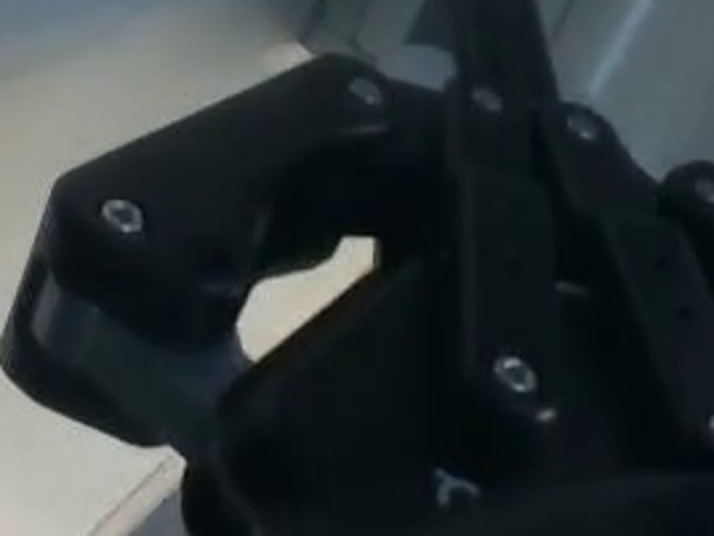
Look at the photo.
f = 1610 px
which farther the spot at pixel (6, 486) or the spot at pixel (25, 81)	the spot at pixel (6, 486)
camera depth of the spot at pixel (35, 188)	0.564 meters
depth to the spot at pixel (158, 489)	0.779 meters
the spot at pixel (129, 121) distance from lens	0.573 meters
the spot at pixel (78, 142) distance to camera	0.563 meters
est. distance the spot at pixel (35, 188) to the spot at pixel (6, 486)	0.175 meters
